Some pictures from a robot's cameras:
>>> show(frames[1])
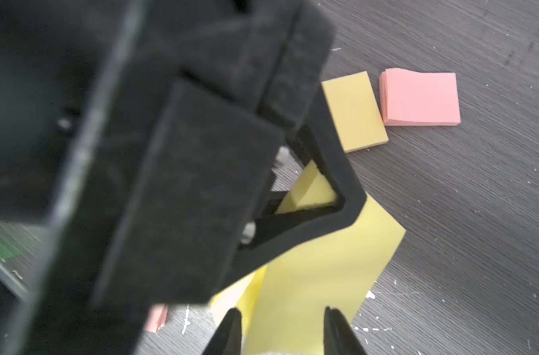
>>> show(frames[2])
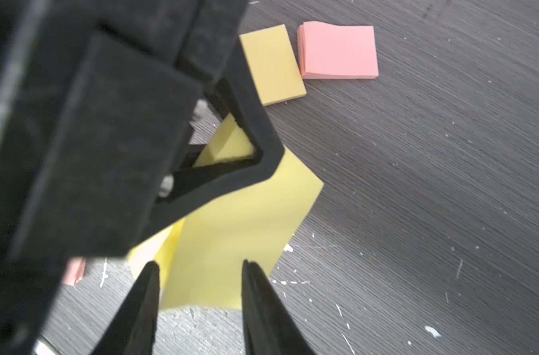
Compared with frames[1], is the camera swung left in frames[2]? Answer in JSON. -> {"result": "no"}
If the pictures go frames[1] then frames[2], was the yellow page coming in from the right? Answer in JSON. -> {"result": "yes"}
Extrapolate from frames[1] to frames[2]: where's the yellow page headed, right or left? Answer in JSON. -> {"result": "left"}
